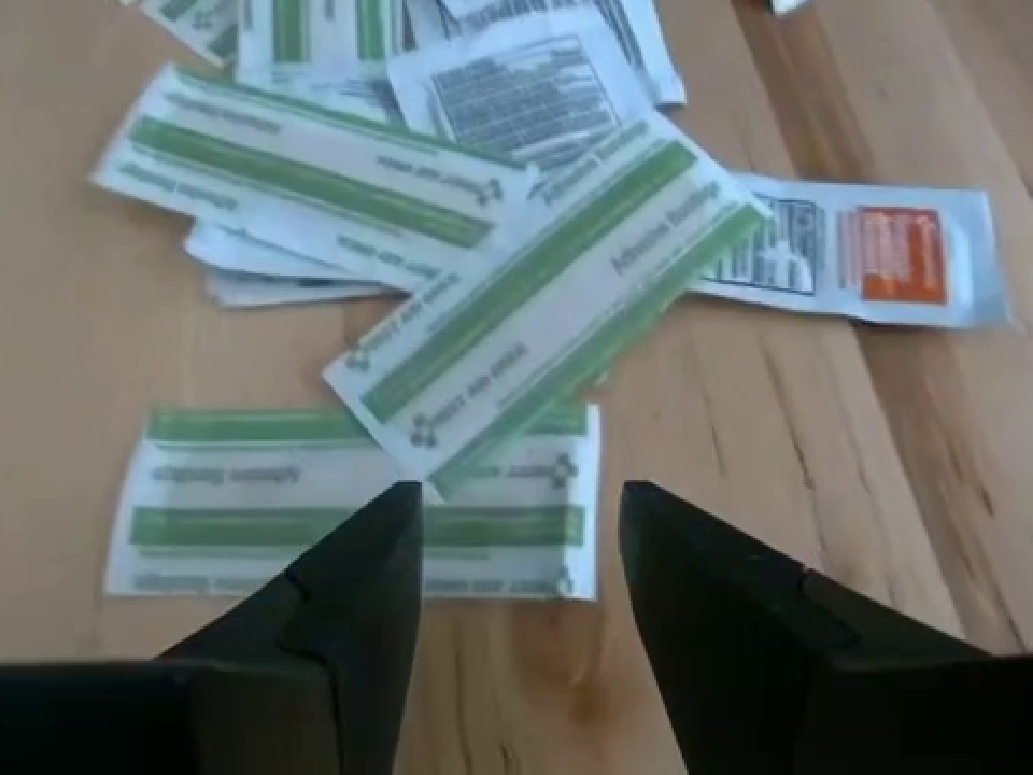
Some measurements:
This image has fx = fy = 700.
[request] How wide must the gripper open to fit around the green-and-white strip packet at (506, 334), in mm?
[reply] about 30 mm
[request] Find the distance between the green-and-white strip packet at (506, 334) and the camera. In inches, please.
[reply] about 5.3 in
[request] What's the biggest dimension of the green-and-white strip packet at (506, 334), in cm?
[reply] about 9.1 cm
